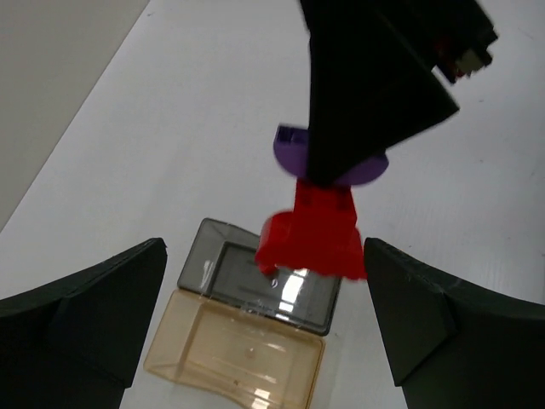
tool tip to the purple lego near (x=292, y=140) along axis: 6.4 centimeters
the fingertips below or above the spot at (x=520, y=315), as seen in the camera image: above
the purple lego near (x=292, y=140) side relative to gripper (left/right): right
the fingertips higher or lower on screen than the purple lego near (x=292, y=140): lower
